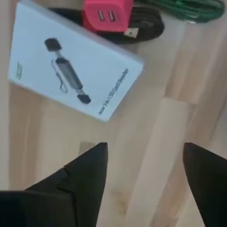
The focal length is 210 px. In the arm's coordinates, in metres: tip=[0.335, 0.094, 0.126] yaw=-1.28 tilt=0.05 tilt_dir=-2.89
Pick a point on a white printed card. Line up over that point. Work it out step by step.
White printed card: at (76, 60)
Spot straight below the gripper: (137, 83)
Offset right in the image ≈ -0.058 m
Offset up in the image ≈ 0.032 m
Image right, in the arm's axes = (cos(yaw), sin(yaw)) = (cos(-1.28), sin(-1.28)) = (0.287, -0.958)
Image up, in the arm's axes = (-sin(yaw), cos(yaw)) = (0.958, 0.287)
Move = offset right · image right + offset up · image up = -0.058 · (0.287, -0.958) + 0.032 · (0.958, 0.287) = (0.014, 0.065) m
New position = tip + move = (0.335, 0.094) + (0.014, 0.065) = (0.349, 0.159) m
Length of the move = √(0.014² + 0.065²) = 0.066 m
Already lined up (within 0.02 m)? 0.066 ≥ 0.02, so no
